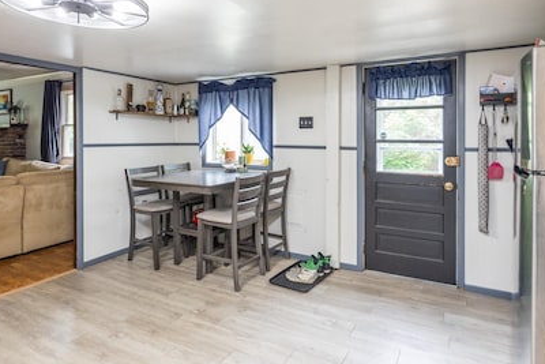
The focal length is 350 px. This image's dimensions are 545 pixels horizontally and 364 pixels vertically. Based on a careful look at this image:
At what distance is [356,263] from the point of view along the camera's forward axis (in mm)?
3569

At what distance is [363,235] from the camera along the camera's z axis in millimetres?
3516

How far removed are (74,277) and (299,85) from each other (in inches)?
115

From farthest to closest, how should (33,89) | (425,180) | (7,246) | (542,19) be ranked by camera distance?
1. (33,89)
2. (7,246)
3. (425,180)
4. (542,19)

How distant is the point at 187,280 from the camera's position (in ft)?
11.3

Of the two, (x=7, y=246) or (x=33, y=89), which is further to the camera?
(x=33, y=89)

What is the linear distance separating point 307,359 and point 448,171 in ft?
6.43

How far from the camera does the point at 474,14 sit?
190 centimetres

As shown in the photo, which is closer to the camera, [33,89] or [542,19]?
[542,19]

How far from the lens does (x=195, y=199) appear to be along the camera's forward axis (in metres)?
4.14

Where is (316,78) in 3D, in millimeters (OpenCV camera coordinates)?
(478, -1111, 3604)

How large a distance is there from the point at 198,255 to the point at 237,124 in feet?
5.59

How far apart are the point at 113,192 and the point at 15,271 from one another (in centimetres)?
111

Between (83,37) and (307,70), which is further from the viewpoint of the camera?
(307,70)

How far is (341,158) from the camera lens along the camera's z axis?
3532mm

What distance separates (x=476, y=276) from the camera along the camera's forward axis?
3.03m

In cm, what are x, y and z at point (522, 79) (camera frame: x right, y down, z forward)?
(129, -53, 169)

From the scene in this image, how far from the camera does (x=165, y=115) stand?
4.38 meters

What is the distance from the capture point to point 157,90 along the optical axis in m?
4.35

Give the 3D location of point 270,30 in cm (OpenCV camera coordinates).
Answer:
(-1, -103, 227)

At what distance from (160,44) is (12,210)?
2.62m

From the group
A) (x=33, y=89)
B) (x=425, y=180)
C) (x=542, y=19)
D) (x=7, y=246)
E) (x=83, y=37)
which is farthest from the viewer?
(x=33, y=89)

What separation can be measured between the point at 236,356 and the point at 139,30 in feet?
7.15
